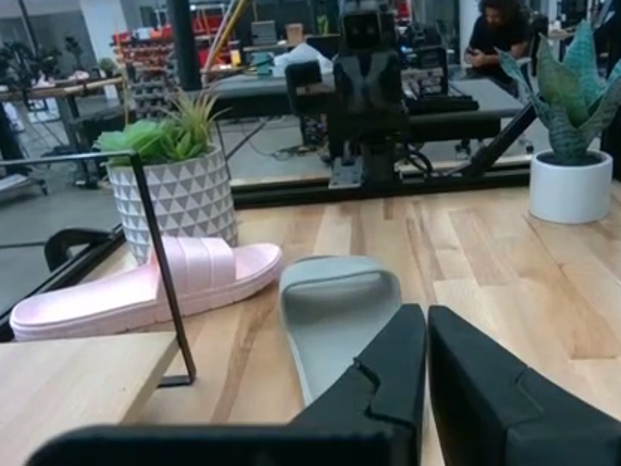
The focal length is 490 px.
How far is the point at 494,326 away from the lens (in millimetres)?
352

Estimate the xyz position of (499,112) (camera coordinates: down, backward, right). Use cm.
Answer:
(-26.2, -100.5, 41.0)

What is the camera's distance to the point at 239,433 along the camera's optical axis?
36 millimetres

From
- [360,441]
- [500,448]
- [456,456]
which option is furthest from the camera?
[456,456]

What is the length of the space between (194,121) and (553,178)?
417 mm

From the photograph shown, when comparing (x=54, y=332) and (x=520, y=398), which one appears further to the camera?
(x=54, y=332)

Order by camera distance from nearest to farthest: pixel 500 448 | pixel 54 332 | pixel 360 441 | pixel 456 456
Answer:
pixel 360 441, pixel 500 448, pixel 456 456, pixel 54 332

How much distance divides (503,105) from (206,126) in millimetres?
733

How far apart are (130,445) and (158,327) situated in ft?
1.336

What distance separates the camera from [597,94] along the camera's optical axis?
0.533 m

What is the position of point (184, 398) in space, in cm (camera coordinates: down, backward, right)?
(11.1, -33.8, -8.3)

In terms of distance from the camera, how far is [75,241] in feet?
2.086

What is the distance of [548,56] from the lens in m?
0.553

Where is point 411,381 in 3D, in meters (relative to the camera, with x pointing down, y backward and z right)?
(0.021, -0.068, 0.015)

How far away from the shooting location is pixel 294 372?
344 mm

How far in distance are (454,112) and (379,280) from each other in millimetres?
807

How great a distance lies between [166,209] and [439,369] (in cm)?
52.9

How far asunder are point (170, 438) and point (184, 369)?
349mm

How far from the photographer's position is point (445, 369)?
0.079m

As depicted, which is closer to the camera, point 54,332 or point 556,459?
point 556,459

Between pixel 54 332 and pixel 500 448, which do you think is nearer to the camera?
pixel 500 448

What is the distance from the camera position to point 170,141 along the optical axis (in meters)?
0.579

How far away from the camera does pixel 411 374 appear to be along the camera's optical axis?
7.0cm
